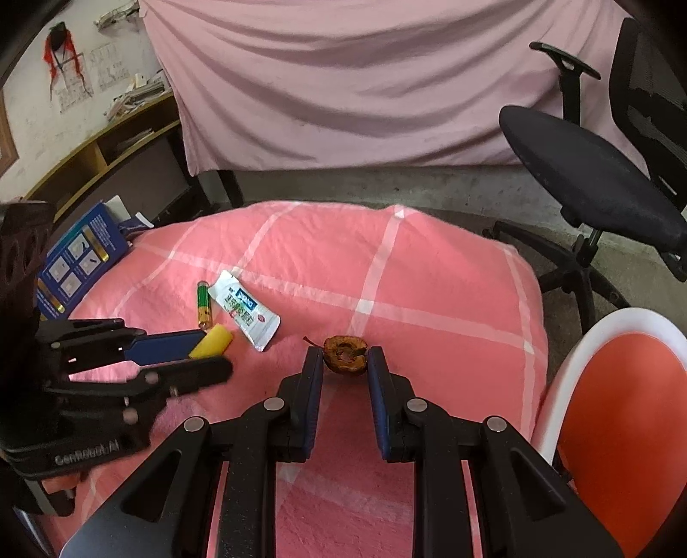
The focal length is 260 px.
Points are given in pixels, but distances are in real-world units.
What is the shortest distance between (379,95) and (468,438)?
0.880m

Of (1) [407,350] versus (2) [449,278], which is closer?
(1) [407,350]

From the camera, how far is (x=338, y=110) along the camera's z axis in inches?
28.99

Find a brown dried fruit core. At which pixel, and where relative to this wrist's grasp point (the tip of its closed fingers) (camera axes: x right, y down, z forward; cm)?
[346,354], offset (0.2, -0.2, 0.1)

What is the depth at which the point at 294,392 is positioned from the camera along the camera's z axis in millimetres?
88

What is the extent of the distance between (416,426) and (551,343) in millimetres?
739

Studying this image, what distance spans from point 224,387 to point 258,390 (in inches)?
0.87

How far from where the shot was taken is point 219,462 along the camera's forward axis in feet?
0.207

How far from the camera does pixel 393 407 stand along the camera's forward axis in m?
0.079

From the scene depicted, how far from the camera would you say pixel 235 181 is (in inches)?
47.56

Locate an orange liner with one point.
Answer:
(618, 412)

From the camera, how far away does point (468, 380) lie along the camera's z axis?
0.116 m

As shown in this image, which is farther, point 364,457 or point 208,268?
point 208,268

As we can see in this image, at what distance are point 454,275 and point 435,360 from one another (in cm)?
6.3

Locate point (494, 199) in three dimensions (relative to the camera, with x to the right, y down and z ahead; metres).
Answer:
(0.595, -0.336, 0.857)

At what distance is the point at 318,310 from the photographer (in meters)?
0.161

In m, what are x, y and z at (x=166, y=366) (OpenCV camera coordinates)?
(-0.088, 0.041, 0.108)

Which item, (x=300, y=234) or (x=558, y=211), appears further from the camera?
(x=558, y=211)

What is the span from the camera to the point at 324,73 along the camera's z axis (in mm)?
643
